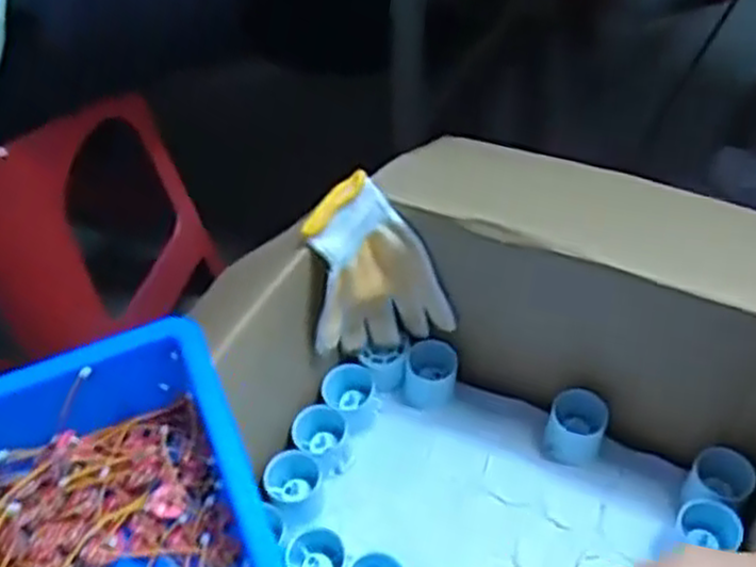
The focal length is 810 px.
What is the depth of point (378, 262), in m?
0.713
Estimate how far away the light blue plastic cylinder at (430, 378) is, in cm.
82.0
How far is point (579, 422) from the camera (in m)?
0.754
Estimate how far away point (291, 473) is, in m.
0.731
